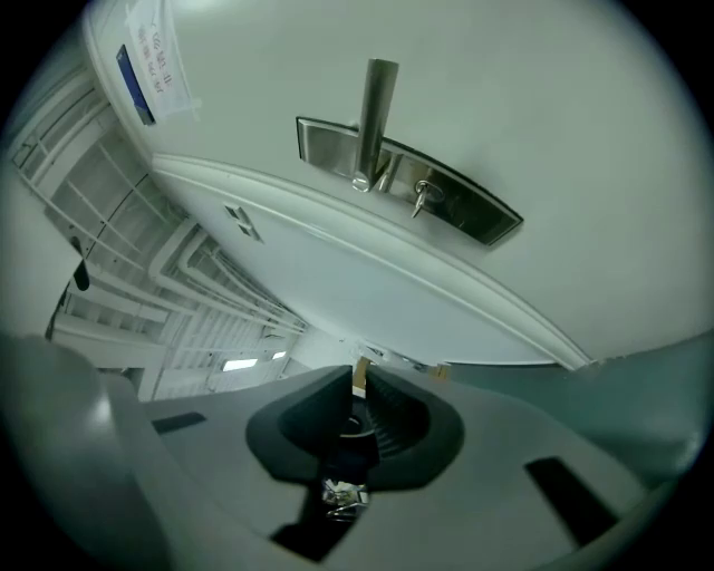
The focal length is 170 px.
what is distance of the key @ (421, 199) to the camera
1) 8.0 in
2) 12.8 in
1
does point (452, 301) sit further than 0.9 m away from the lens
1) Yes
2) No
2
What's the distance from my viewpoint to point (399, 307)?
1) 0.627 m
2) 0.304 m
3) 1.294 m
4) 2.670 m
1
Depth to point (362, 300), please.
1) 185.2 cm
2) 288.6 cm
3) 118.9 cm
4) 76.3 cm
4
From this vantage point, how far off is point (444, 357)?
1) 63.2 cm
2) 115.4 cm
2
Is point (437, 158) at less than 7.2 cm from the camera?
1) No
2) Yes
1
